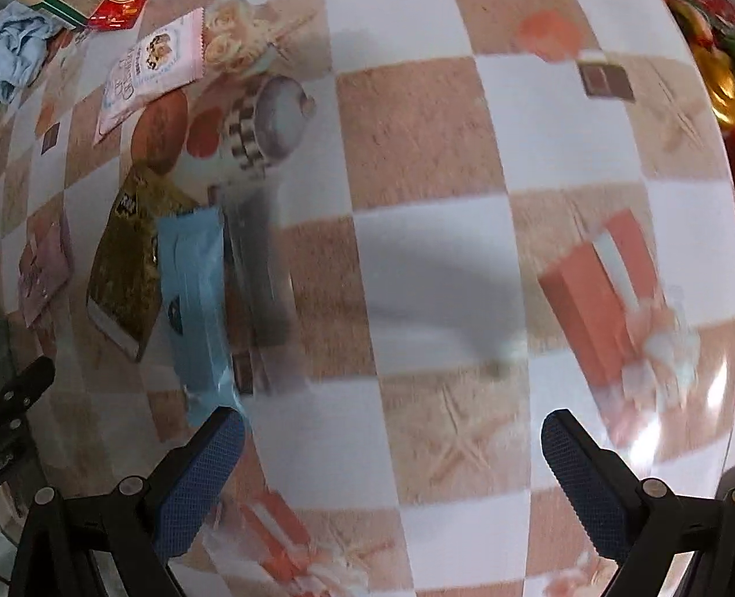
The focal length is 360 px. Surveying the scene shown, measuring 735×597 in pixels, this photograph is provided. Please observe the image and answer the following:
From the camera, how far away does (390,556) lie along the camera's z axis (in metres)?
0.163

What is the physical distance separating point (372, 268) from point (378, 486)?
0.105m

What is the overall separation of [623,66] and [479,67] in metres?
0.082

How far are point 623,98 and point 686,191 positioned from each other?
57 millimetres

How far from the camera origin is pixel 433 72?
141mm

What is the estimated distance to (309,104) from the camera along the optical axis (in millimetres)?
153

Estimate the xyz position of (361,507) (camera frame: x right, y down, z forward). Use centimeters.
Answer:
(-0.4, 10.7, 16.3)

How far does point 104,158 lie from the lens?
0.585 feet

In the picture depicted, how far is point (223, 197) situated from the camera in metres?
0.162

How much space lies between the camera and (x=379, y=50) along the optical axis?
0.474ft

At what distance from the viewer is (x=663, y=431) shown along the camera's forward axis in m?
0.129

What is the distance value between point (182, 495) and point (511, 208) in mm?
154

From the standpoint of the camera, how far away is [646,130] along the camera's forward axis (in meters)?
0.123

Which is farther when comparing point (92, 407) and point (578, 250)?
point (92, 407)

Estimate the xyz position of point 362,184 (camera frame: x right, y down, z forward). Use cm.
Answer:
(-0.3, -4.9, 15.1)

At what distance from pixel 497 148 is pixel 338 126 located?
7.2 centimetres

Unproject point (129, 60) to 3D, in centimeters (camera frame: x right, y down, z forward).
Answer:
(-15.7, -15.3, 15.5)

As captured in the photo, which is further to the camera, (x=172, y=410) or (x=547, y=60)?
(x=172, y=410)

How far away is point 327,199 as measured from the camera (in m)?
0.154

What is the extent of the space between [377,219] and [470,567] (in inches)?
7.58
